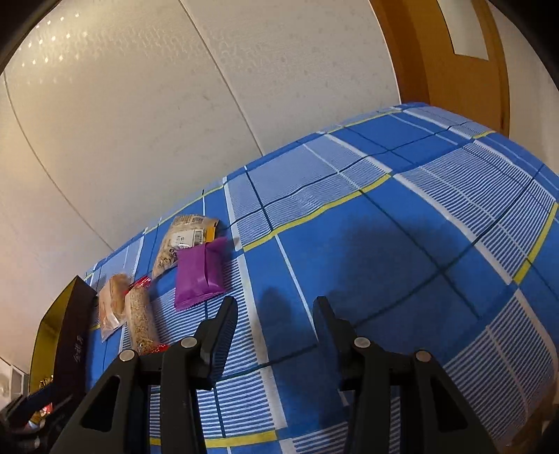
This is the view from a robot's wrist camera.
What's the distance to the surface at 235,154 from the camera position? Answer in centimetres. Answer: 36.5 cm.
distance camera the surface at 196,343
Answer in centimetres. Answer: 7.4 cm.
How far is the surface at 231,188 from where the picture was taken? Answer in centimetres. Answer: 29.6 cm.
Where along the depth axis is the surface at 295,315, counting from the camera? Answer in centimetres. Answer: 13.8 cm.
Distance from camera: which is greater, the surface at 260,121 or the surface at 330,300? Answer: The surface at 260,121.
